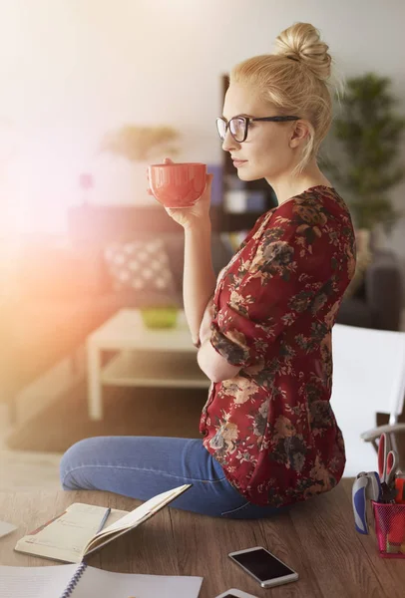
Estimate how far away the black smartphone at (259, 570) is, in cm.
113.9
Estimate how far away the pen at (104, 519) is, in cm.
128.5
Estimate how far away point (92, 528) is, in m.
1.189
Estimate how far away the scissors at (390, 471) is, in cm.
123.5
